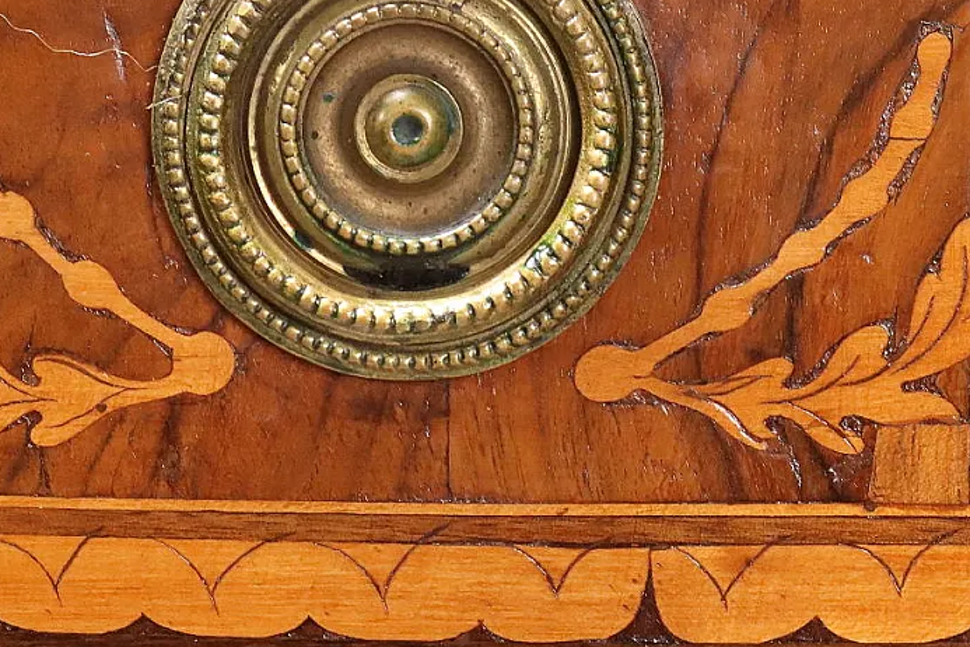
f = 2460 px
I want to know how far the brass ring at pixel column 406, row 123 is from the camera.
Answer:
Approx. 28.2 centimetres
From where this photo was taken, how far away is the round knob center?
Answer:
Approx. 28.2 centimetres
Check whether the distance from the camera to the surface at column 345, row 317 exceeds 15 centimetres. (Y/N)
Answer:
Y
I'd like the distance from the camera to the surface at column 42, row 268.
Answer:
Approx. 28.2 centimetres
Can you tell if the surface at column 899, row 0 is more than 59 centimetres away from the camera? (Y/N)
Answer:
N
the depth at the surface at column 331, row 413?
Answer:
Approx. 28.3 centimetres
